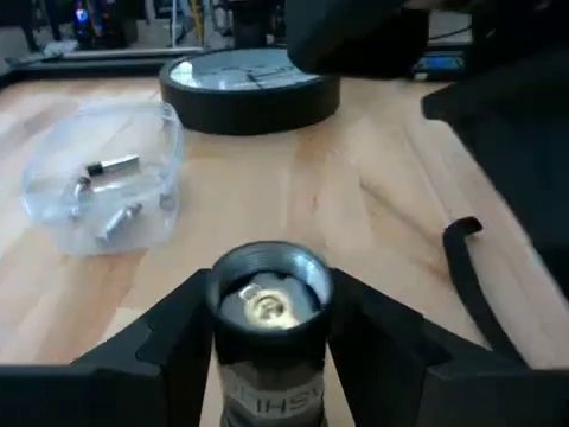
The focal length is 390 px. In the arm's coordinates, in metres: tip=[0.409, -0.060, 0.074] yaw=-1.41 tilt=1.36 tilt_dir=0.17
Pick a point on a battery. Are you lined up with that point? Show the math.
Battery: pixel (270, 282)
Spot straight below the gripper: (264, 424)
Error right in the image: about 0.000 m
Error up in the image: about -0.015 m, after correcting for the viewing angle (in raw pixels, the point is above the landing spot)
Image right, in the arm's axes = (cos(yaw), sin(yaw)) = (cos(-1.41), sin(-1.41)) = (0.160, -0.987)
Image up, in the arm's axes = (-sin(yaw), cos(yaw)) = (0.987, 0.160)
Move = error right * image right + error up * image up = 0.000 * (0.160, -0.987) + (-0.015) * (0.987, 0.160) = (-0.015, -0.002) m
Goal = tip + move = (0.409, -0.060) + (-0.015, -0.002) = (0.394, -0.062) m
Distance to move = sqrt((-0.015)^2 + (-0.002)^2) = 0.015 m
Lined up (within 0.02 m)? 0.015 < 0.02, so yes
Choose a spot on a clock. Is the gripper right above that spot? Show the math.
Clock: pixel (221, 101)
Spot straight below the gripper: (264, 424)
Error right in the image: about -0.022 m
Error up in the image: about 0.262 m
Image right, in the arm's axes = (cos(yaw), sin(yaw)) = (cos(-1.41), sin(-1.41)) = (0.160, -0.987)
Image up, in the arm's axes = (-sin(yaw), cos(yaw)) = (0.987, 0.160)
Move = error right * image right + error up * image up = -0.022 * (0.160, -0.987) + 0.262 * (0.987, 0.160) = (0.255, 0.064) m
Goal = tip + move = (0.409, -0.060) + (0.255, 0.064) = (0.664, 0.004) m
Distance to move = sqrt(0.255^2 + 0.064^2) = 0.263 m
Lined up (within 0.02 m)? 0.263 >= 0.02, so no
